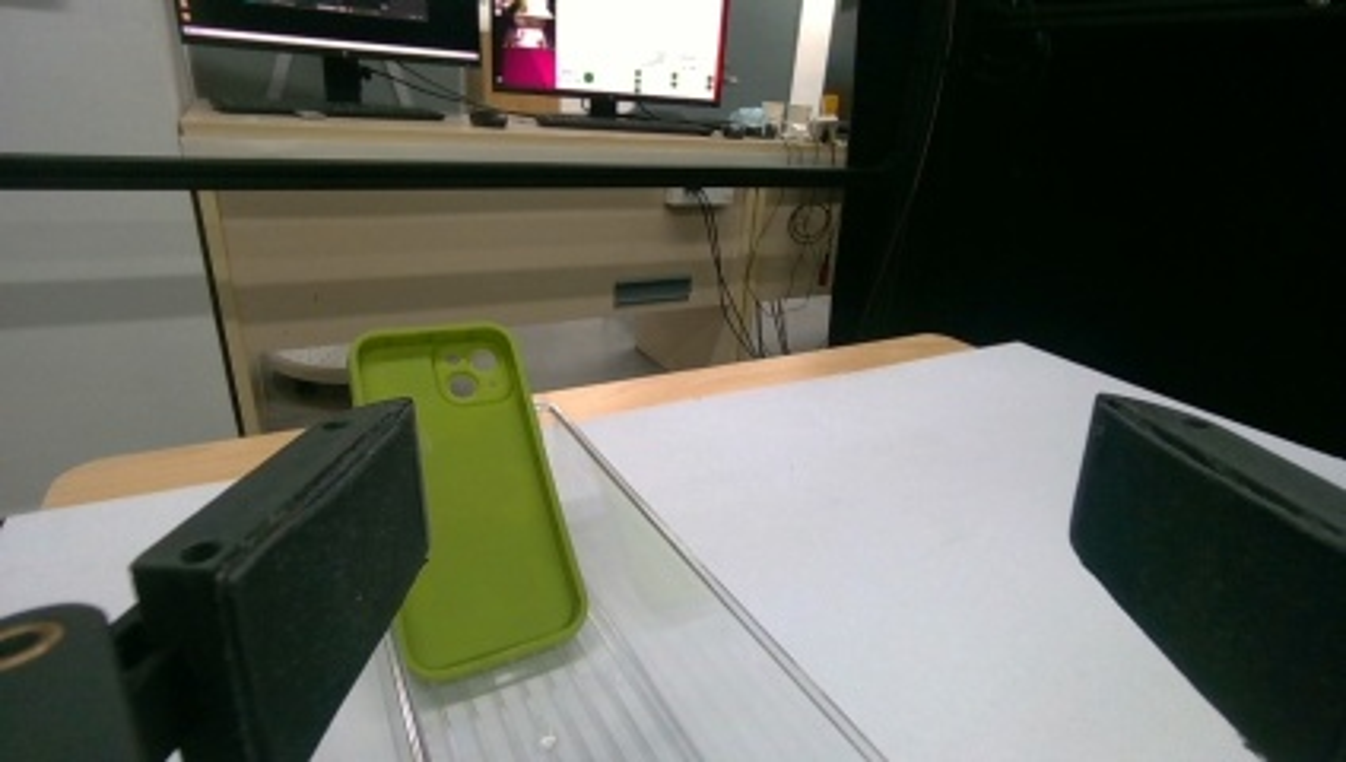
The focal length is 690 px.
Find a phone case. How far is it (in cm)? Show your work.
Location: (496, 604)
Edges: (420, 331), (502, 660)
Size in the image = sqrt((502 - 420)^2 + (660 - 331)^2) = 339 px
Real size ≈ 15.0 cm
Distance from the camera = focal length * real size / size in the image = 690 * 15.0 / 339 = 30.5 cm
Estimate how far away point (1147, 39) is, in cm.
109.7
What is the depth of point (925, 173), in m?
1.514
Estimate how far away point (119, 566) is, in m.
0.314
